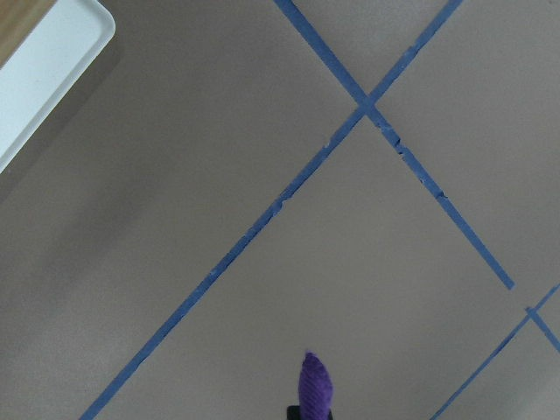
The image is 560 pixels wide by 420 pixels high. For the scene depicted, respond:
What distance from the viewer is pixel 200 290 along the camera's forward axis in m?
0.340

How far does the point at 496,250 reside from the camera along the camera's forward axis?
0.461 m

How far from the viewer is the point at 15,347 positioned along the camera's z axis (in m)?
0.301

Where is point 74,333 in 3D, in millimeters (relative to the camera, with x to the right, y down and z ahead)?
(-159, 94, 314)

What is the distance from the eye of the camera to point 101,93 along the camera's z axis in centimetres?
26.0

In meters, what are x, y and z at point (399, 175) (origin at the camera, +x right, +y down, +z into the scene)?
(0.108, -0.034, 0.371)

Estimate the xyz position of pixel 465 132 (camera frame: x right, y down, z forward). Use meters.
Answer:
(0.172, -0.075, 0.380)

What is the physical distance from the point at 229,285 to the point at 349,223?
0.121 meters

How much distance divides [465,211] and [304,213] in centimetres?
18.2

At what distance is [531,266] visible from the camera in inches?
19.50

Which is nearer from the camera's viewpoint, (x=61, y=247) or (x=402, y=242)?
(x=61, y=247)

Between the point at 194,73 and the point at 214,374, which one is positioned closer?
the point at 194,73

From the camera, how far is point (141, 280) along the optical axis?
0.318 metres

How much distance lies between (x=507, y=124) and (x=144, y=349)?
1.292 ft

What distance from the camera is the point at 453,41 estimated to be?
0.339 meters

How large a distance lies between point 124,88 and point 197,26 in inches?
2.46

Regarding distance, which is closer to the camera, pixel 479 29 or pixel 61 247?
pixel 61 247

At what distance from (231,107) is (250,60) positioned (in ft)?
0.114

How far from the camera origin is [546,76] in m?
0.390

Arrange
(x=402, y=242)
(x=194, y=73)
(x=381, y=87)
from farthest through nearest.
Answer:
(x=402, y=242), (x=381, y=87), (x=194, y=73)

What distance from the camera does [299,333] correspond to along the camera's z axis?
1.308 ft

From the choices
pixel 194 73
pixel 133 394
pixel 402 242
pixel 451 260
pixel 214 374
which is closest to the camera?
pixel 194 73

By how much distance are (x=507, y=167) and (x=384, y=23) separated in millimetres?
211
